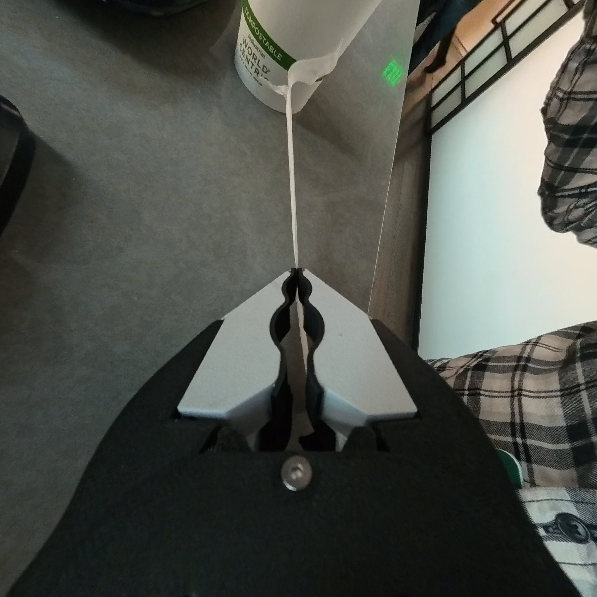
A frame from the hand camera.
Of the spot at pixel [482, 24] and the spot at pixel [237, 98], nearest the camera position is the spot at pixel [237, 98].
Taking depth into account, the spot at pixel [237, 98] and the spot at pixel [15, 136] are 13.5 centimeters apart.
Comparing the spot at pixel [210, 198] with the spot at pixel [423, 523], the nearer to the camera is the spot at pixel [423, 523].
A string stretched from the spot at pixel [18, 467] to the spot at pixel [423, 523] would measure 13.0 centimeters.
The estimated depth of the spot at pixel [18, 467] from the camera is 8.8 centimeters.
The distance separating the spot at pixel [210, 198] and the spot at pixel [482, 24] is roughly 462.7 centimeters.
The distance from the camera to the spot at pixel [15, 136] comes out to 10.2 centimeters.
Looking through the camera, the spot at pixel [365, 276] is about 20.6 centimeters away.
